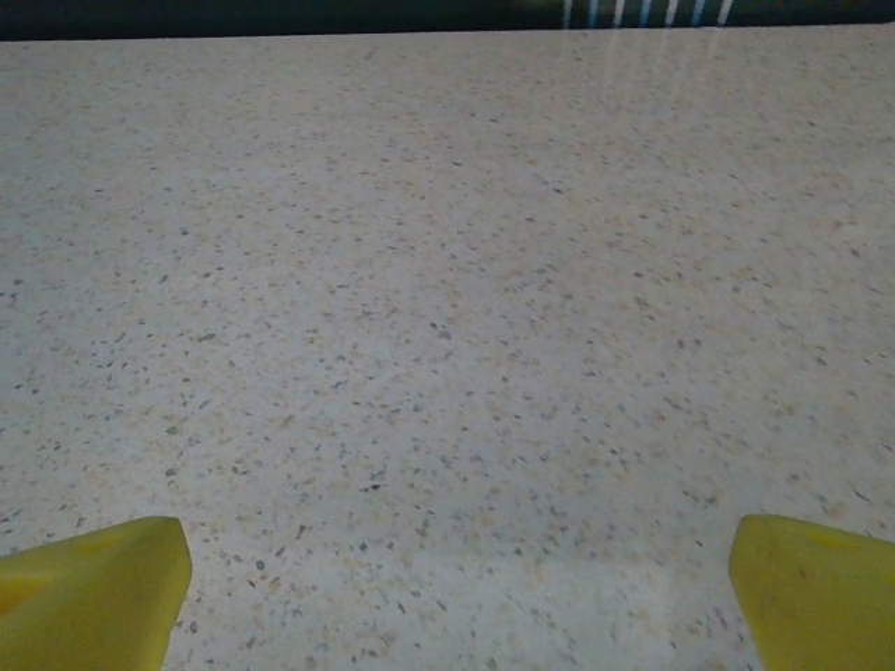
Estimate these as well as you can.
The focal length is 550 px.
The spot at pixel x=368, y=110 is zero centimetres above the counter.
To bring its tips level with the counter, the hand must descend eight centimetres.
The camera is eighteen centimetres above the counter.
